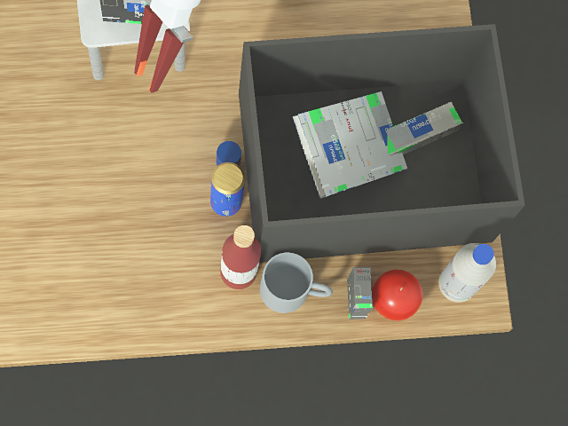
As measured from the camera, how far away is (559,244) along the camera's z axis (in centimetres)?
301.3

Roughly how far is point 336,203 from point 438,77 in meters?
0.285

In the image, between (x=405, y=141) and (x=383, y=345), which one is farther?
(x=383, y=345)

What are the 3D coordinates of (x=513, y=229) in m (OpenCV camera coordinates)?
(0.537, 0.038, 3.015)

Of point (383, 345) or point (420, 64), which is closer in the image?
point (420, 64)

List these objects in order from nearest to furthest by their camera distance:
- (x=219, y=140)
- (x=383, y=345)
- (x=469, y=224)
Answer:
(x=469, y=224) < (x=219, y=140) < (x=383, y=345)

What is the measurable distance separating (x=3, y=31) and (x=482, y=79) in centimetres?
81.8

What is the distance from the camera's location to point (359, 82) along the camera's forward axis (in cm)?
219.5

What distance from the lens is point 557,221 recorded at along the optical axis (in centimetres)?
302.9

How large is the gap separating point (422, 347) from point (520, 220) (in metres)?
0.389

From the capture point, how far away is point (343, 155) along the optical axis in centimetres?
209.0

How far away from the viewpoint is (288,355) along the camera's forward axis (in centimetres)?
289.5

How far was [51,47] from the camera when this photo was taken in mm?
2210

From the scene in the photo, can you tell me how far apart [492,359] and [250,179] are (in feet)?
3.473

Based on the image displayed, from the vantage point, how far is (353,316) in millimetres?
2091

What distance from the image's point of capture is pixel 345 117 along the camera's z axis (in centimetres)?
211.1

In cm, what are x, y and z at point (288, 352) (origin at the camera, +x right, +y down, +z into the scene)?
(1.1, 31.4, 289.7)
